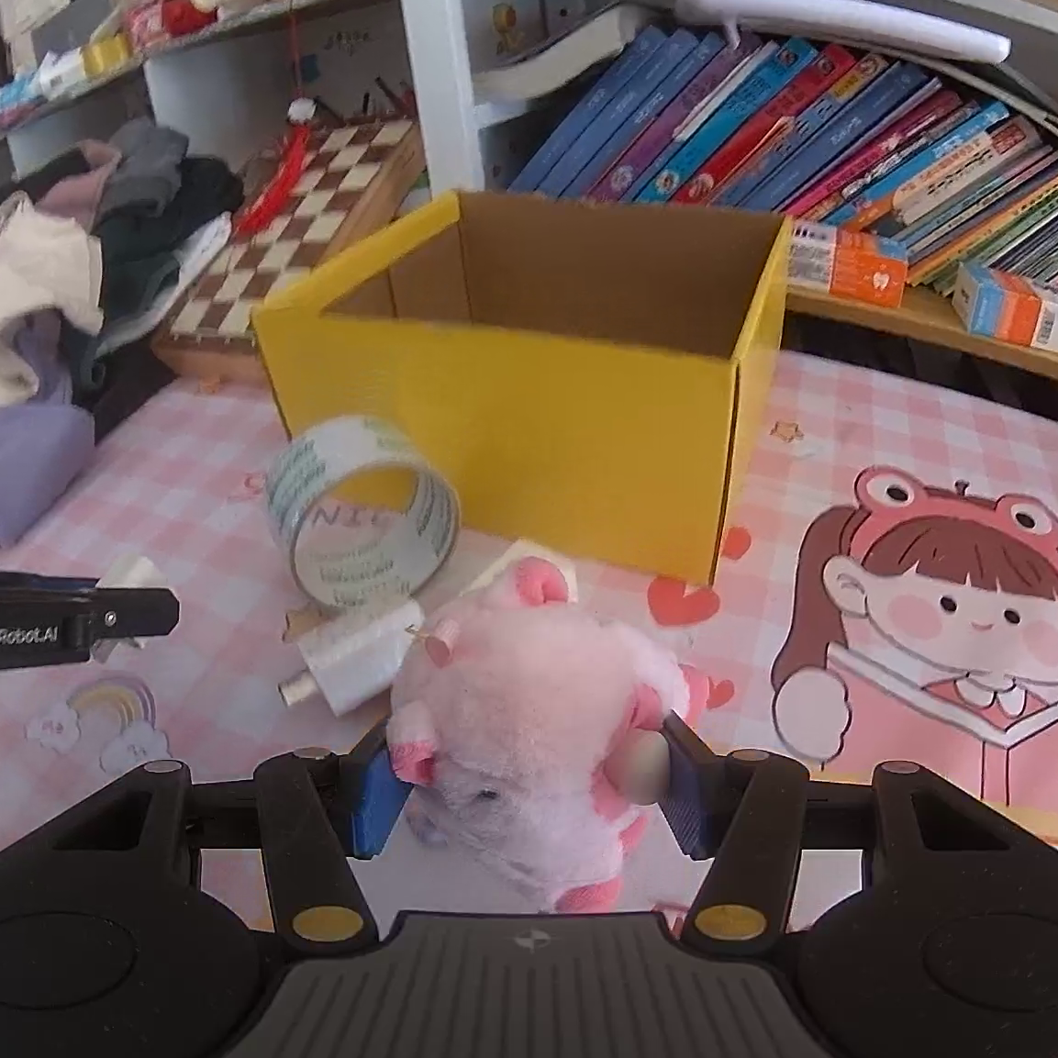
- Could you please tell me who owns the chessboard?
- I can't tell who owns the chessboard from the photo.
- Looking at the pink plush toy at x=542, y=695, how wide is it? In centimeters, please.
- 5.0 centimeters.
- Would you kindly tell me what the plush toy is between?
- The plush toy is between the two jaws of the gripper.
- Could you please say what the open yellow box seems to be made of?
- Cardboard
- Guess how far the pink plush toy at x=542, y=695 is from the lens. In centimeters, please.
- 10.9 centimeters.
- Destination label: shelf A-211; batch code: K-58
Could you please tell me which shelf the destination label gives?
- The destination label gives shelf A-211.
